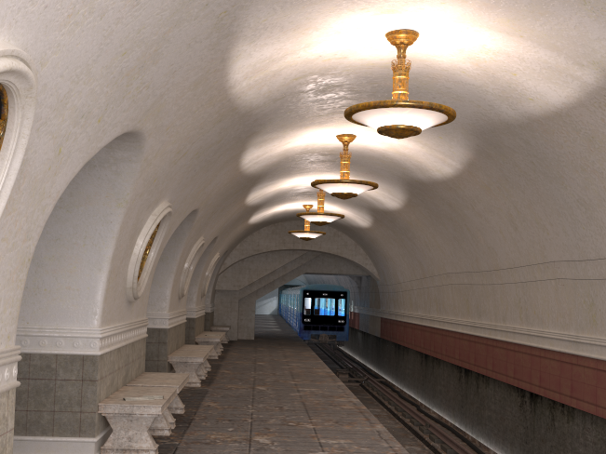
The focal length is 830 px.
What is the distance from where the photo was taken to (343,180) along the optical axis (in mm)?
11811

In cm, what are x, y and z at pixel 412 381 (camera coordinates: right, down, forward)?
(293, 414, 2189)

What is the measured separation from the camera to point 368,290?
3092 centimetres

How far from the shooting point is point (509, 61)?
25.3ft

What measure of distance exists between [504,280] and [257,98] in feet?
21.1

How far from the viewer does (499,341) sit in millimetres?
13876

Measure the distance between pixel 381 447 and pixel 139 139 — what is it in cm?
428

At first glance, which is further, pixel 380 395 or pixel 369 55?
pixel 380 395

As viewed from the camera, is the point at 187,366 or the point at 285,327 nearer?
the point at 187,366

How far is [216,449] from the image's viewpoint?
8369mm

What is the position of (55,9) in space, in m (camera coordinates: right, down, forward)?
(-1.12, -0.98, 3.78)

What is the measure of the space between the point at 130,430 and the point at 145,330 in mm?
3191

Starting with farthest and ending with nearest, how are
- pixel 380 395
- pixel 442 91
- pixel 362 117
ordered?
pixel 380 395 > pixel 442 91 > pixel 362 117

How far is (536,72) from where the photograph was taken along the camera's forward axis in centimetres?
767

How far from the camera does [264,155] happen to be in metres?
12.6

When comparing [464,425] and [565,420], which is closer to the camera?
[565,420]

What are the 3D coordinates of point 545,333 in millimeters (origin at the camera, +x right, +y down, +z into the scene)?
(3420, 1507, 11617)

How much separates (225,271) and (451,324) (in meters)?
11.5

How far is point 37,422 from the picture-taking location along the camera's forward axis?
7748mm

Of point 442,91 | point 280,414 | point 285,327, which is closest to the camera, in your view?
point 442,91

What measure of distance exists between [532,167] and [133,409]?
5423mm

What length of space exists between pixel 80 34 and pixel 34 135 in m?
0.62

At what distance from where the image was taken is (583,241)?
32.2 feet
